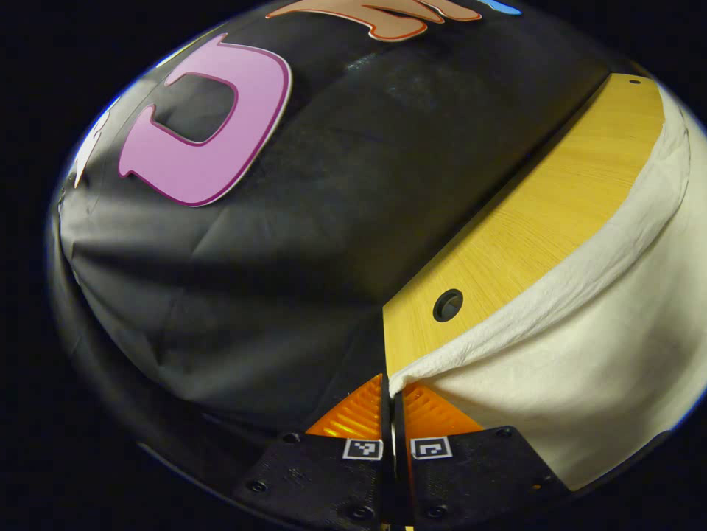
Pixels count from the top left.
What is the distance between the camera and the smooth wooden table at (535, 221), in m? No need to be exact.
Around 0.25 m.
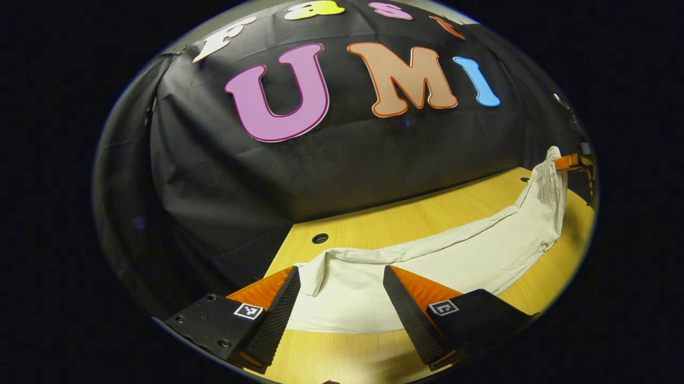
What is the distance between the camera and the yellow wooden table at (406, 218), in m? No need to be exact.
Around 0.49 m.
